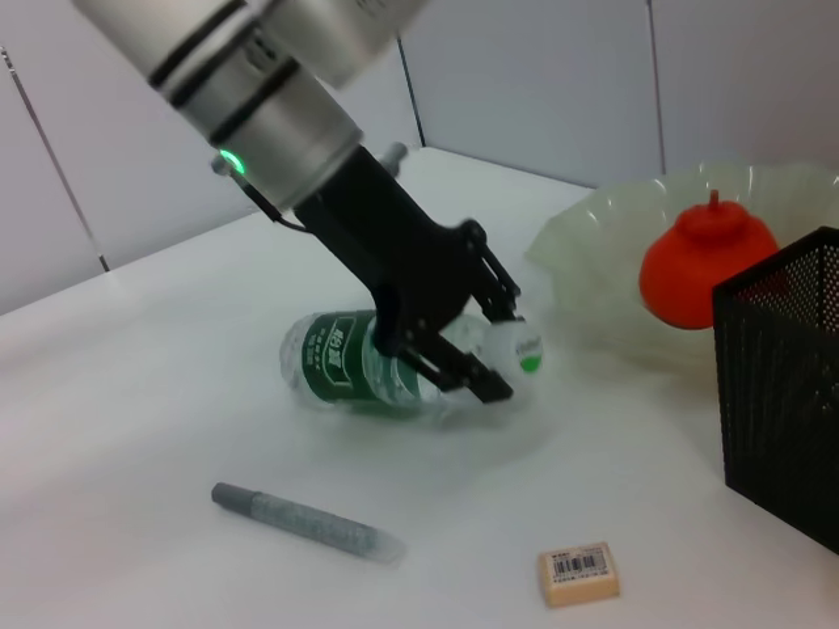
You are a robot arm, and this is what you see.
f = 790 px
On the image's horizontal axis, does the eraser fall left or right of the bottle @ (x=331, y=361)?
right

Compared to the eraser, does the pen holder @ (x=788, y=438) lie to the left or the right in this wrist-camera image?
right

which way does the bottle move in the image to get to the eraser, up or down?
down

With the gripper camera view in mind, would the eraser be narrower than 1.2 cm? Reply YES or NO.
NO

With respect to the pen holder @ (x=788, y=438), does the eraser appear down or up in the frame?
down

